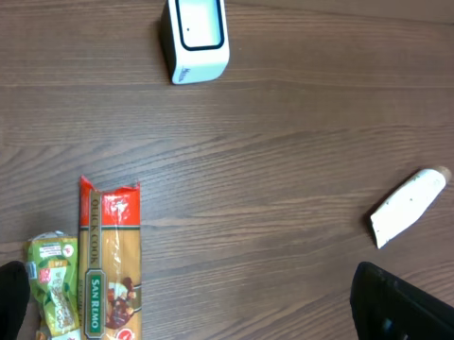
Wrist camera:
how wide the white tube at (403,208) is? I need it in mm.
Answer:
The estimated width of the white tube at (403,208) is 64 millimetres.
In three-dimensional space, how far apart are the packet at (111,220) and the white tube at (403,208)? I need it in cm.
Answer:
The packet at (111,220) and the white tube at (403,208) are 52.1 centimetres apart.
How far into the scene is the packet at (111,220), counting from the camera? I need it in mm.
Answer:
The estimated depth of the packet at (111,220) from the camera is 387 millimetres.
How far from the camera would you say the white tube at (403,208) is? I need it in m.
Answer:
Relative to the camera, the white tube at (403,208) sits at a depth of 0.557 metres.
